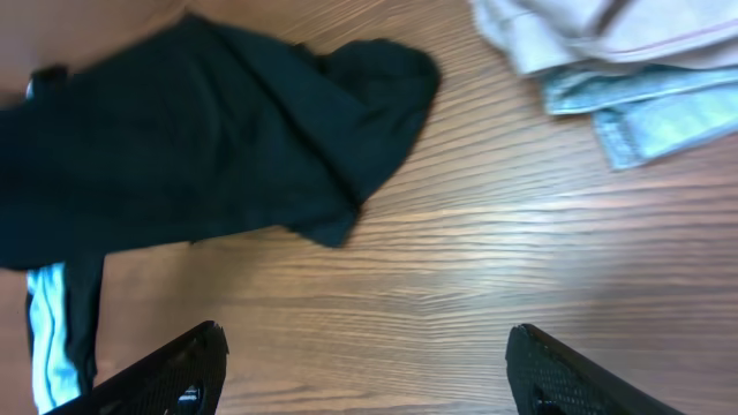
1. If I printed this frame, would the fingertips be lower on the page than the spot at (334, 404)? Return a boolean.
False.
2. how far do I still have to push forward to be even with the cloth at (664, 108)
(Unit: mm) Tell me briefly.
Roughly 172 mm ahead of the tips.
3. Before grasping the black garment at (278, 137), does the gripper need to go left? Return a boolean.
True
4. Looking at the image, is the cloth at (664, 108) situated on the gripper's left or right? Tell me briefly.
right
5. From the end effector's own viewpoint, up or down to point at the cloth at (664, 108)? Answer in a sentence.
I'd say up.
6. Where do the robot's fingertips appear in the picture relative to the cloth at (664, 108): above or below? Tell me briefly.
The robot's fingertips appear below the cloth at (664, 108) in the picture.
